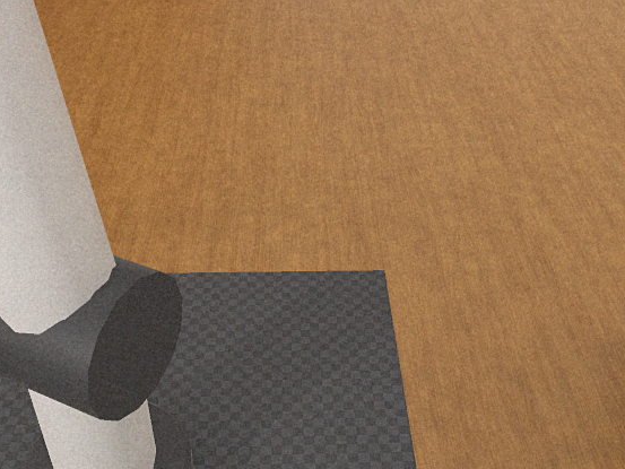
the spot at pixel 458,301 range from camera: 2.10 meters.
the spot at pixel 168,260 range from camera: 2.22 meters.
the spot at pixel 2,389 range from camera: 0.68 meters.
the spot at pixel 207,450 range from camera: 0.63 meters.
